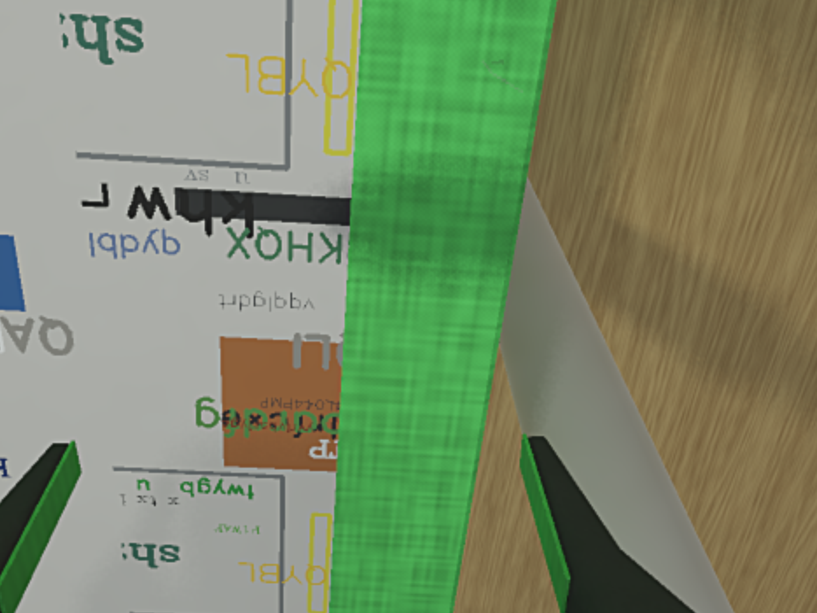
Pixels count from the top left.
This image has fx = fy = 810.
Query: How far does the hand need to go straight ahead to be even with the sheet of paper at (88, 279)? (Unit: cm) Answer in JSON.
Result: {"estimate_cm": 11.1}
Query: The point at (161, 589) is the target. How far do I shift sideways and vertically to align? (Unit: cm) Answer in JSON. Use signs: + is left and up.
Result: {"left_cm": 6.4, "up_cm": -14.7}
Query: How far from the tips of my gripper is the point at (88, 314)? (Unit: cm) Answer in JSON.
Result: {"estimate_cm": 13.6}
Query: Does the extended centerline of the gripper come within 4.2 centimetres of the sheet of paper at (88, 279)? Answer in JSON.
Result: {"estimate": false}
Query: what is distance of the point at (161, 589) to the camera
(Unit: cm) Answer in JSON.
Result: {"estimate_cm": 29.4}
